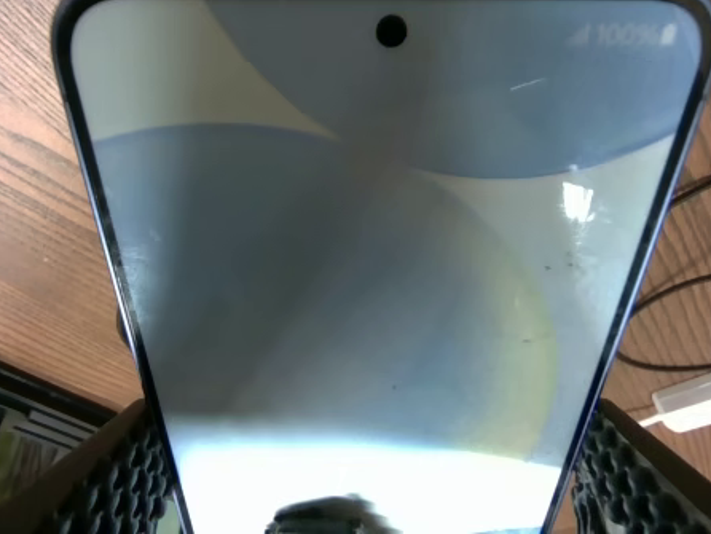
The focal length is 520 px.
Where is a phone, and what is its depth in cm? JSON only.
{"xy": [381, 149], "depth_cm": 6.2}
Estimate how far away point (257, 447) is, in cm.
8.9
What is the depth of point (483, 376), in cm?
8.1
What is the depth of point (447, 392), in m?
0.083
